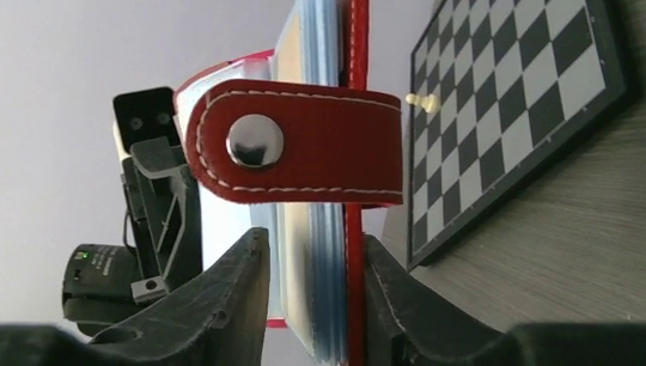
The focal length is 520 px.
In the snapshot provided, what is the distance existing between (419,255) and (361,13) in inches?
16.76

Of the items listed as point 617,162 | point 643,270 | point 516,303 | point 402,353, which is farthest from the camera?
point 516,303

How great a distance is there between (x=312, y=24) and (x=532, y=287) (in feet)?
0.977

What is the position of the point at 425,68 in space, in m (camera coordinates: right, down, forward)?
(0.125, -0.139, 0.632)

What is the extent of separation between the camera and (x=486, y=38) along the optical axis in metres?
0.477

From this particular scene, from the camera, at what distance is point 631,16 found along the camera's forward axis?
0.321 m

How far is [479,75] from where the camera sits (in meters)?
0.475

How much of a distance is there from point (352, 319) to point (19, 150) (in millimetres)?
736

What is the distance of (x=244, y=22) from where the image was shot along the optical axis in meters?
0.747

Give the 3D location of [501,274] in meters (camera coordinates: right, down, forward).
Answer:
(0.140, 0.072, 0.404)

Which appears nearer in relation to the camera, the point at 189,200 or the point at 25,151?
the point at 189,200

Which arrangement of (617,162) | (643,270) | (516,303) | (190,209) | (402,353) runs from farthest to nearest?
(516,303)
(617,162)
(643,270)
(190,209)
(402,353)

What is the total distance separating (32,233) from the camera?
2.373 ft

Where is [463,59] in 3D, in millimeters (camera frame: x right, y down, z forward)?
(140, -124, 518)

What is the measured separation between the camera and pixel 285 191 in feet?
0.366

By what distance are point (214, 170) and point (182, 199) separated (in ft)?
0.512

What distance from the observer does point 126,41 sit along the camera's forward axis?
0.724m

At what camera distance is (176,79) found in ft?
2.420

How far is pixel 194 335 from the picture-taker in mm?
74

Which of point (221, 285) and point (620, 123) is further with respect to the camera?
point (620, 123)

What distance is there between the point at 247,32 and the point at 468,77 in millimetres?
371

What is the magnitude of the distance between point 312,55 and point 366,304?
66 millimetres

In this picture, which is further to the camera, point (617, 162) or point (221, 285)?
point (617, 162)
